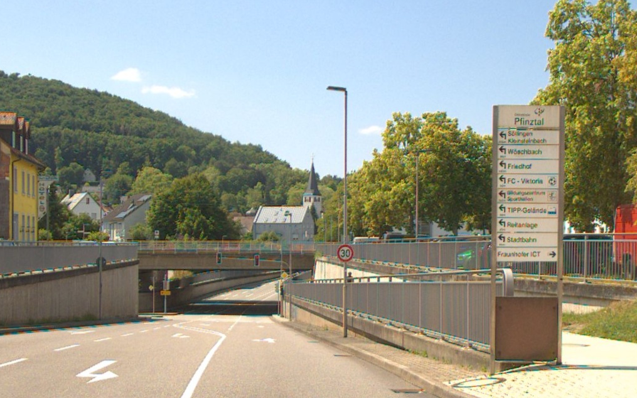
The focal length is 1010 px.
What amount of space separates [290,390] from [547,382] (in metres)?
3.64

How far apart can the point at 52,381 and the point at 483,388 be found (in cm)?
632

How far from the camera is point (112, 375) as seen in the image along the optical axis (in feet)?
53.0

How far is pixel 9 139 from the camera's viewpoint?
242 ft

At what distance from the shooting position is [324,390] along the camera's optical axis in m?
14.6

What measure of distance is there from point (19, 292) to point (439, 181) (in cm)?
1993

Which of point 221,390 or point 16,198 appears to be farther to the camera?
point 16,198

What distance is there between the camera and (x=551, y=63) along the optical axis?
3334 centimetres

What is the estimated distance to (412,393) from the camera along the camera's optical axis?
1434 centimetres

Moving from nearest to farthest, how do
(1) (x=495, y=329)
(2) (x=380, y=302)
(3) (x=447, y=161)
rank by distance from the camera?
(1) (x=495, y=329) → (2) (x=380, y=302) → (3) (x=447, y=161)

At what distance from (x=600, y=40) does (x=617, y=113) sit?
230 cm

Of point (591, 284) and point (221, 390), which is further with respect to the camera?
point (591, 284)

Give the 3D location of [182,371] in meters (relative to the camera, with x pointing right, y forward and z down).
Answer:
(-2.37, 17.55, 2.87)

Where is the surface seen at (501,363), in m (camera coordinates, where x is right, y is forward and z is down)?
(2.69, 14.82, 2.30)

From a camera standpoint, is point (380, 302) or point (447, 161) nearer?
point (380, 302)

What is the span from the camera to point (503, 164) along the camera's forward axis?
14.6 m

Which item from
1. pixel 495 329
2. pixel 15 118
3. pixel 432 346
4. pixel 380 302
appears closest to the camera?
pixel 495 329

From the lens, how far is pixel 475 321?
17.3 m

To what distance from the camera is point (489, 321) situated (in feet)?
53.4

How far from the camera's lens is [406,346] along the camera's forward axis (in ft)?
76.4

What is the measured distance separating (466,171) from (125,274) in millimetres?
32818

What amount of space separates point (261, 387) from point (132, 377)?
7.69 ft

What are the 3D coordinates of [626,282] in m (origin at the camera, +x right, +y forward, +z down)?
(8.72, 28.82, 2.25)
